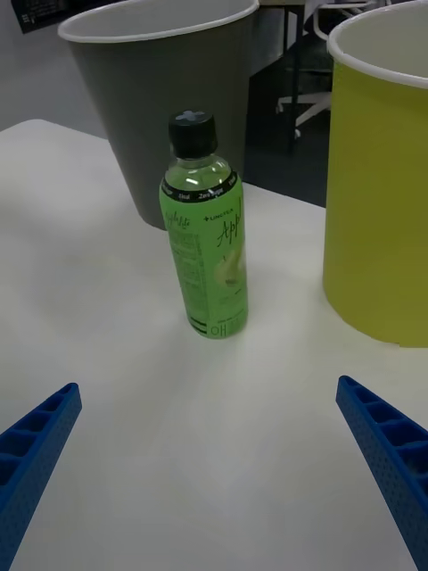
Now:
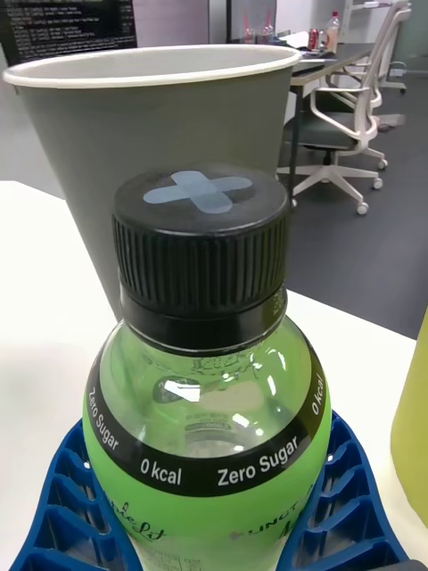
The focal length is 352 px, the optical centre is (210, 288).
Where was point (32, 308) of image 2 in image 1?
[77, 213]
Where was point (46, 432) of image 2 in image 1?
[102, 281]
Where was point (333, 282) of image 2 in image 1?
hidden
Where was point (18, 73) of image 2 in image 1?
[67, 31]
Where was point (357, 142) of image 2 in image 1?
hidden
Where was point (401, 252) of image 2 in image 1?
hidden
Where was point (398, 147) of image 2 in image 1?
hidden
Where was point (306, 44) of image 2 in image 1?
out of view
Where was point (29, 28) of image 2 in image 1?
out of view
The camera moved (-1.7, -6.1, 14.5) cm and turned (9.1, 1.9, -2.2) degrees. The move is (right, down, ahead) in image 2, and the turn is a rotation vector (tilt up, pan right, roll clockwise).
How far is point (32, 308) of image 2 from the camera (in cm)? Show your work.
In image 1: (77, 213)
Lens distortion: small
Without the rotation = (77, 213) rotated by (-9.1, -1.9, 2.2) degrees = (68, 264)
Shift in y = 264 - 308 = -44 px
Pixels from centre = 264 - 288 = -24 px
Depth = (focal length * move down - pixels from centre * move ahead) / shift = (352 * (-6.1) - (-24) * 14.5) / (-44) = (-2147.2 - (-348)) / (-44) = -1799.2 / (-44) = 40.9 cm
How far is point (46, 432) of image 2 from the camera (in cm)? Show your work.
In image 1: (102, 281)
Lens distortion: small
Without the rotation = (102, 281) rotated by (-9.1, -1.9, 2.2) degrees = (87, 333)
Shift in y = 333 - 432 = -99 px
Pixels from centre = 333 - 288 = 45 px
Depth = (focal length * move down - pixels from centre * move ahead) / shift = (352 * (-6.1) - 45 * 14.5) / (-99) = (-2147.2 - 652.5) / (-99) = -2799.7 / (-99) = 28.3 cm
